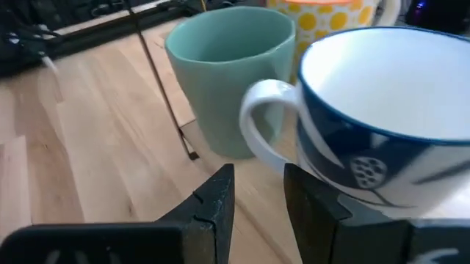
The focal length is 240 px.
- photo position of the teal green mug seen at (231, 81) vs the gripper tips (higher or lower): Higher
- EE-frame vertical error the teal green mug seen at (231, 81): Up: 3 centimetres
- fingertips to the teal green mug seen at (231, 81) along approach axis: 5 centimetres
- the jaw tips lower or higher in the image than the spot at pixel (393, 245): Higher
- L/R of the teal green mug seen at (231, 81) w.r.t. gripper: Left
